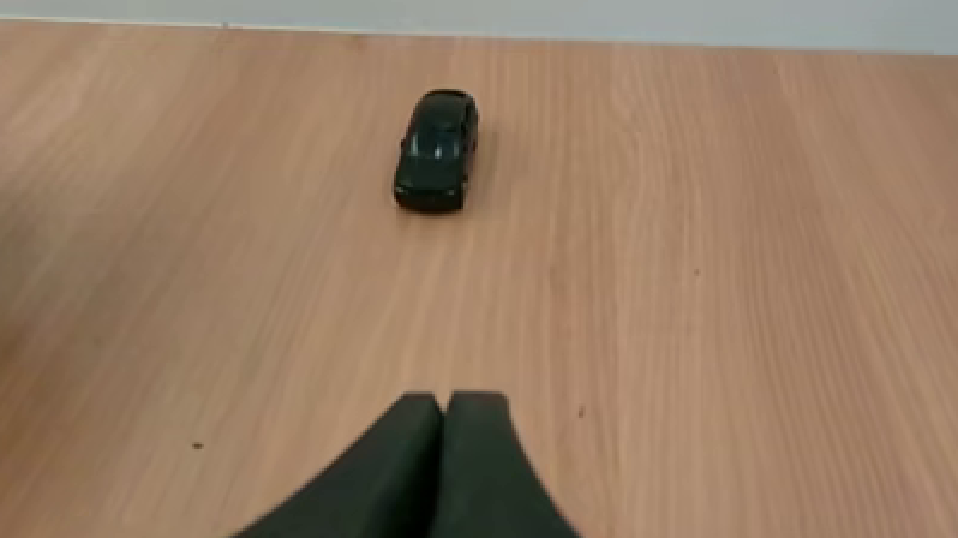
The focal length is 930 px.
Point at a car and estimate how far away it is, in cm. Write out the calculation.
Position in the image: (440, 140)
Endpoints: (401, 143), (472, 158)
Apparent size = √((472 - 401)² + (158 - 143)²) = 73 px
Physical size ≈ 2.9 cm
Depth = focal length · physical size / apparent size = 930 · 2.9 / 73 = 36.9 cm
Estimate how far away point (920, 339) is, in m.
0.31
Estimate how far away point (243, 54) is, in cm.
46.5
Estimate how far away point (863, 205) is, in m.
0.38
